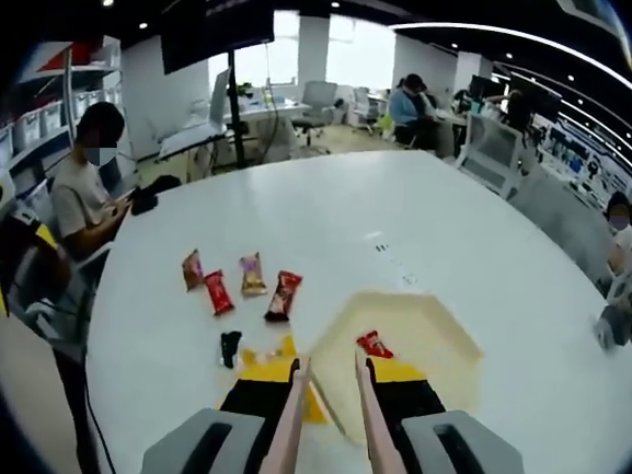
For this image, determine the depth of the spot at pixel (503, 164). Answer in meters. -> Approximately 1.156 meters
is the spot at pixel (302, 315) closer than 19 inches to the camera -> Yes
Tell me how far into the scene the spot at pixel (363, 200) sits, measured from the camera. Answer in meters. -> Approximately 0.548 meters
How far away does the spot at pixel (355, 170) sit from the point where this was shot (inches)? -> Approximately 27.3 inches
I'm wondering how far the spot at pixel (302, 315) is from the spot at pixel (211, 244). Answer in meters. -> Approximately 0.239 meters
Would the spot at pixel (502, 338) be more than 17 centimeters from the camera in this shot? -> Yes
